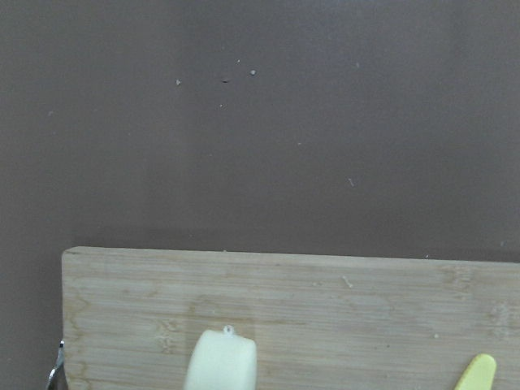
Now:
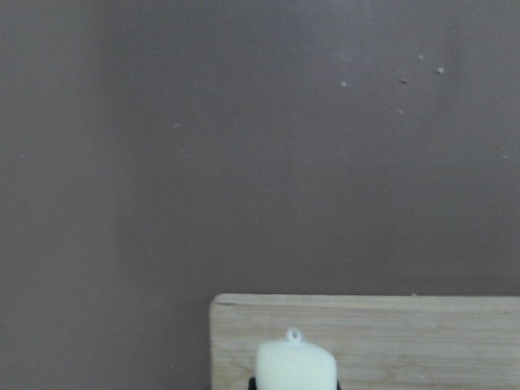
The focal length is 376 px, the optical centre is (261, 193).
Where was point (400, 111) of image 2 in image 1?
[221, 105]
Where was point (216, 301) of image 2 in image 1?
[66, 251]
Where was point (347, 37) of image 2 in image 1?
[182, 43]
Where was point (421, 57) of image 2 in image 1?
[238, 61]
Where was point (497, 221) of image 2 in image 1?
[291, 195]
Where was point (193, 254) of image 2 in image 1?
[62, 215]
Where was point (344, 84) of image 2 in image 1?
[178, 82]
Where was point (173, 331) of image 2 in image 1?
[46, 274]
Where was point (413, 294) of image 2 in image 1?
[224, 250]
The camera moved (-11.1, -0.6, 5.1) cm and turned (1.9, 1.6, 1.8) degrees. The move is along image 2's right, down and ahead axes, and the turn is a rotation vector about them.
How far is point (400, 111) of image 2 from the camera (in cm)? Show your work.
Match in image 1: (221, 105)
Lens distortion: small
With the camera's turn undone = (221, 105) rotated by (-1.9, -1.6, -1.8) degrees = (208, 119)
Disparity in x = 208 - 400 = -192 px
Pixels from centre = 208 - 261 = -53 px
Depth = (focal length × move right - pixels from centre × move ahead) / disparity = (376 × (-11.1) - (-53) × 5.1) / (-192) = (-4173.6 - (-270.3)) / (-192) = -3903.3 / (-192) = 20.3 cm
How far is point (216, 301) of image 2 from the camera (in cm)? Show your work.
Match in image 1: (66, 251)
Lens distortion: small
With the camera's turn undone = (66, 251) rotated by (-1.9, -1.6, -1.8) degrees = (53, 271)
Disparity in x = 53 - 216 = -163 px
Pixels from centre = 53 - 261 = -208 px
Depth = (focal length × move right - pixels from centre × move ahead) / disparity = (376 × (-11.1) - (-208) × 5.1) / (-163) = (-4173.6 - (-1060.8)) / (-163) = -3112.8 / (-163) = 19.1 cm
